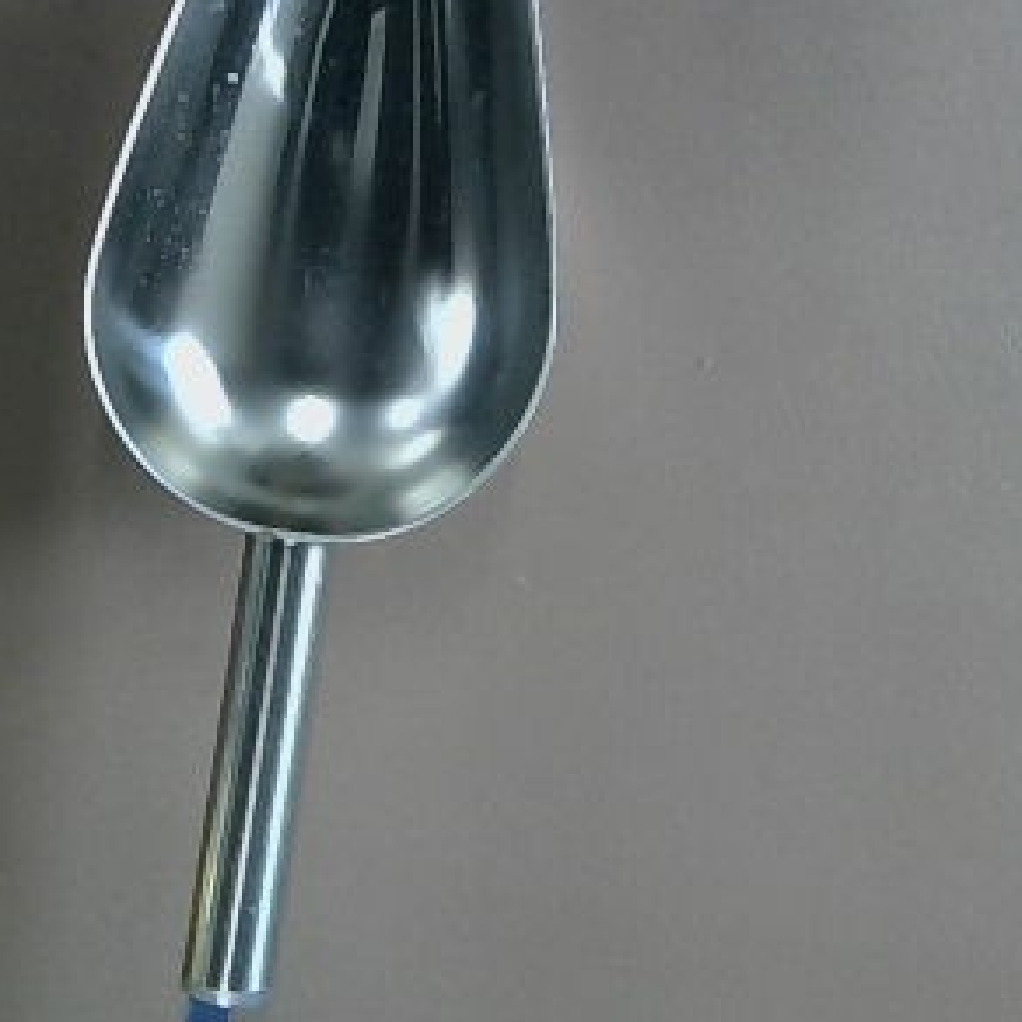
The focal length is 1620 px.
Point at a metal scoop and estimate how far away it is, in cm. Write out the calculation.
Location: (323, 236)
Edges: (124, 440), (512, 440)
Span in pixels = 512 - 124 = 388 px
Physical span ≈ 8.1 cm
Depth = focal length * physical span / span in pixels = 1620 * 8.1 / 388 = 33.8 cm
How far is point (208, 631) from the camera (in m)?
0.38
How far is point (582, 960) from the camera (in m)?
0.39
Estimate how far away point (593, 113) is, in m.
0.38
